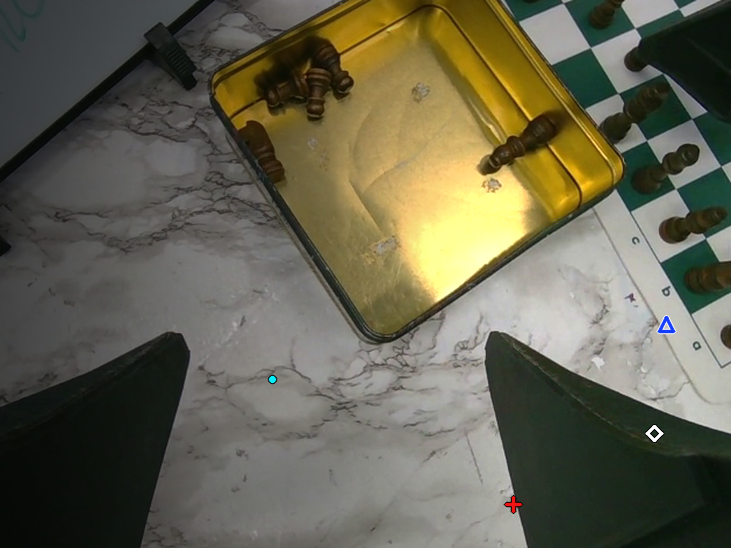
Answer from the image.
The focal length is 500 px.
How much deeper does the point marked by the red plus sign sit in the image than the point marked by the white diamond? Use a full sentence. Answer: With the point marked by the white diamond set to zero depth, the point marked by the red plus sign sits at 21.6 cm.
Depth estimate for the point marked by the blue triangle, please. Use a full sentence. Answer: The camera sees the point marked by the blue triangle at a depth of 31.4 cm.
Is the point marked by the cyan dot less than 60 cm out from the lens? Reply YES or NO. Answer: YES.
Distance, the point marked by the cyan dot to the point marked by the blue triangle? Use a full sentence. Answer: Going straight from the point marked by the cyan dot to the point marked by the blue triangle covers 24.5 cm.
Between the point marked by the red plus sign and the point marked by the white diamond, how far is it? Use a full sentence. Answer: A string stretched from the point marked by the white diamond to the point marked by the red plus sign would measure 24.6 cm.
